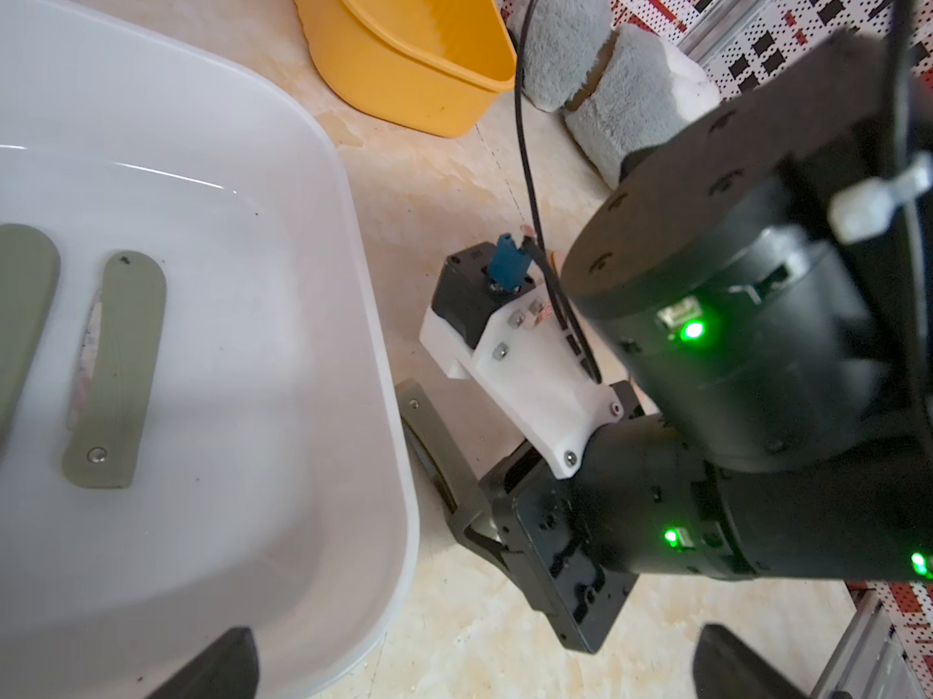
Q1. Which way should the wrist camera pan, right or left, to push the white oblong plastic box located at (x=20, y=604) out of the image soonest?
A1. right

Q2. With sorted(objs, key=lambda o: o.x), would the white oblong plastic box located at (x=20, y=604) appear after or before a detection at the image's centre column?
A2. before

